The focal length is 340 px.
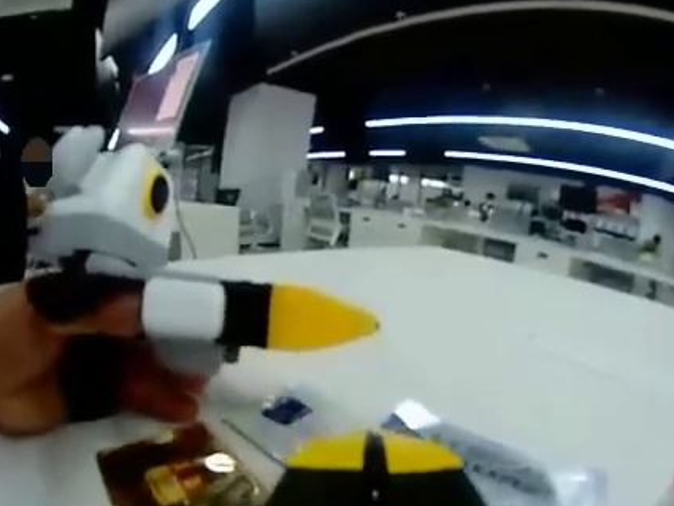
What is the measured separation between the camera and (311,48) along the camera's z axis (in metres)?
3.494

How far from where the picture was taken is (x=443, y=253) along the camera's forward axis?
887mm

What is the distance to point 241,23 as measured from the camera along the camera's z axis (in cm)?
295.6

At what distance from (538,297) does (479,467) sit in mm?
460

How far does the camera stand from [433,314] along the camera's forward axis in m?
0.355

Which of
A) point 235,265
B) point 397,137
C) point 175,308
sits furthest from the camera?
point 397,137

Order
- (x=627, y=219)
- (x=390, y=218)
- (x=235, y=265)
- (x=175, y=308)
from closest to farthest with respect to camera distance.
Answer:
(x=175, y=308) → (x=235, y=265) → (x=390, y=218) → (x=627, y=219)

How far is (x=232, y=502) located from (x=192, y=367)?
6.3cm

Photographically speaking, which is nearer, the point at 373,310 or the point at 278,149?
the point at 373,310

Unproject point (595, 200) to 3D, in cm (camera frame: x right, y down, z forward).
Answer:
(370.4, -89.1, 374.1)

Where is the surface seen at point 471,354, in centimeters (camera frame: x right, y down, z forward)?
(11.3, 8.5, 25.4)

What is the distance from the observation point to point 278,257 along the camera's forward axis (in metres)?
0.612

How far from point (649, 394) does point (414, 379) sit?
0.214m

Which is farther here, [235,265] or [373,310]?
[235,265]

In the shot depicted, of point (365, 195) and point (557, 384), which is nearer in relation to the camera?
point (557, 384)

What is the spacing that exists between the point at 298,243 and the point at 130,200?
12.084 feet

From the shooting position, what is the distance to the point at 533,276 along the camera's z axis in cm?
68.4

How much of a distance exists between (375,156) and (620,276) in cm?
433.0

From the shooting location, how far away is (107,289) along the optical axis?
118 mm

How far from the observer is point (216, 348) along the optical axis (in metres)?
0.133

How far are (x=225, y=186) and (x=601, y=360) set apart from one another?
16.452 ft

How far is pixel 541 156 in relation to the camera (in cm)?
454.1

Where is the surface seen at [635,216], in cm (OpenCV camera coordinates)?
(429.3, -70.0, 339.6)
